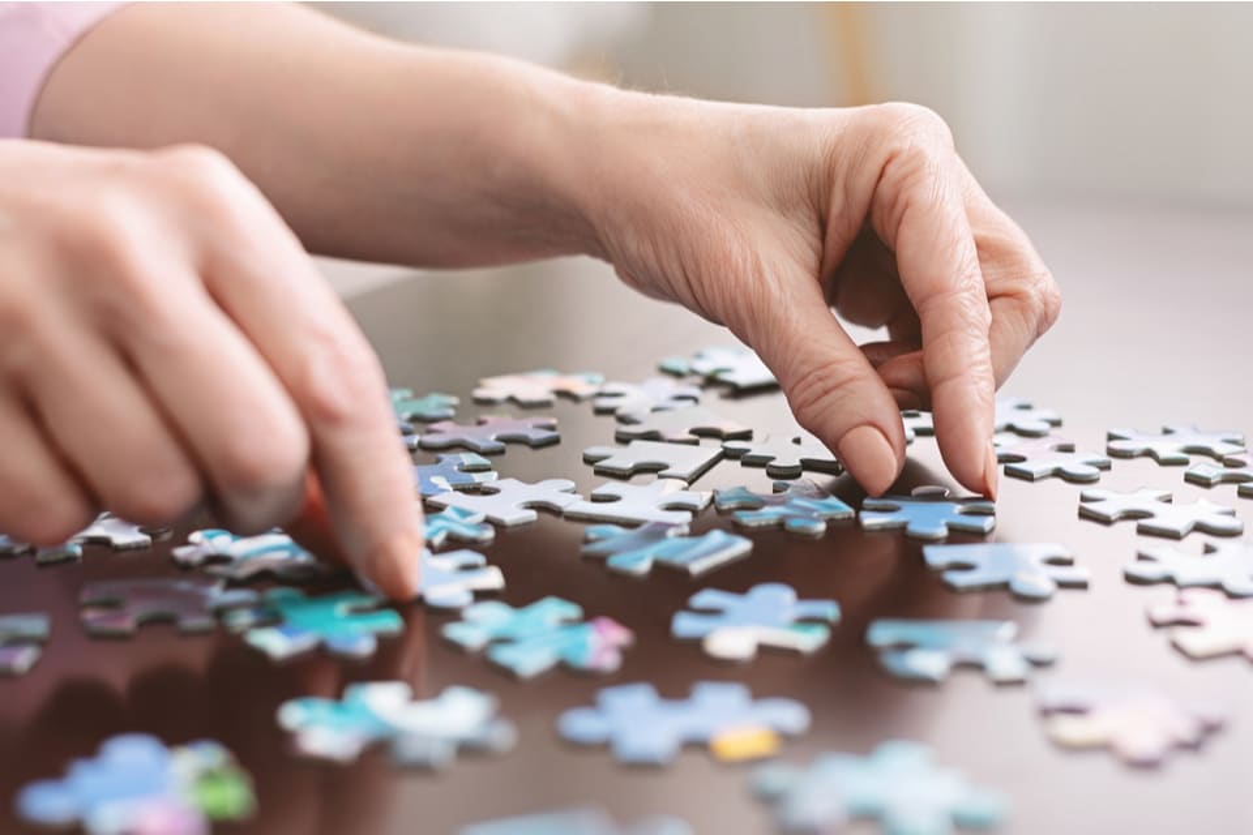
depth to the blue puzzle piece near (678, 720) ... 28.3 cm
the turquoise puzzle piece near (541, 637) measured length ... 2.6 cm
true length of the blue puzzle piece near (678, 720) ... 3.3 cm
camera depth of the turquoise puzzle piece near (541, 637) ... 30.8 cm
